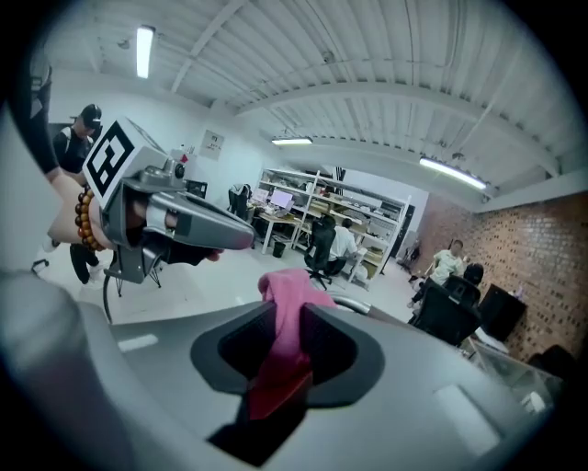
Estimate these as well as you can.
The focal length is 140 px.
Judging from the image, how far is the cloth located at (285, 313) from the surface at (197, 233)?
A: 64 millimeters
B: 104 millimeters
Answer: B
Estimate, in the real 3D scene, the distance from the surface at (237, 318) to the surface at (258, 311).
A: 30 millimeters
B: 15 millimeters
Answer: B
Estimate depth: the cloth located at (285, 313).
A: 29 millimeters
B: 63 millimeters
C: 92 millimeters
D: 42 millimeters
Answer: C
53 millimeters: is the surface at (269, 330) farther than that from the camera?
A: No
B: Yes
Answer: B
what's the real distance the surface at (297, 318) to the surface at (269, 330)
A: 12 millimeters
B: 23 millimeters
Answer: B
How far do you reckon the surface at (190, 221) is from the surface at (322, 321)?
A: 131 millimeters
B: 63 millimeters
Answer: A
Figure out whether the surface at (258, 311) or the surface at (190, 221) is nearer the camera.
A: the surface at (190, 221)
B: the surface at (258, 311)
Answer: B
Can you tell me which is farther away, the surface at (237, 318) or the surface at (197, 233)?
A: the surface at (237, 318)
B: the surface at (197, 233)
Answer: B
